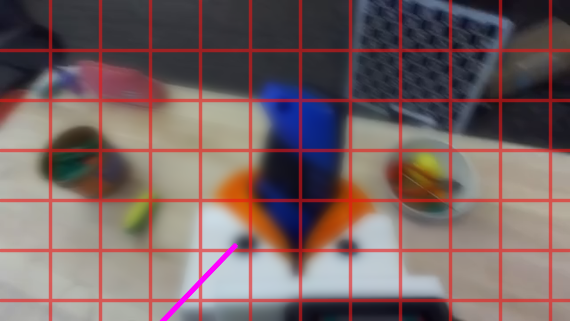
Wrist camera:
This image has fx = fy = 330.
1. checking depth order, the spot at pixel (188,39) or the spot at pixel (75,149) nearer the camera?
The spot at pixel (75,149).
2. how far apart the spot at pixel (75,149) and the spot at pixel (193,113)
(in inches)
10.2 inches.
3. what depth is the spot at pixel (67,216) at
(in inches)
27.2 inches.
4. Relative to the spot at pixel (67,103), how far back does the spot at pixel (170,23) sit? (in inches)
65.8 inches.
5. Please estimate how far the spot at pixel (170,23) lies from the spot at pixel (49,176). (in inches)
87.7 inches.
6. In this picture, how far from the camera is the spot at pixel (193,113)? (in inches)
31.3 inches.
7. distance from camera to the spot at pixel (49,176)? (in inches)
25.3 inches.
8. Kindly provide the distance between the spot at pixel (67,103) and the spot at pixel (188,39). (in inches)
67.5 inches.
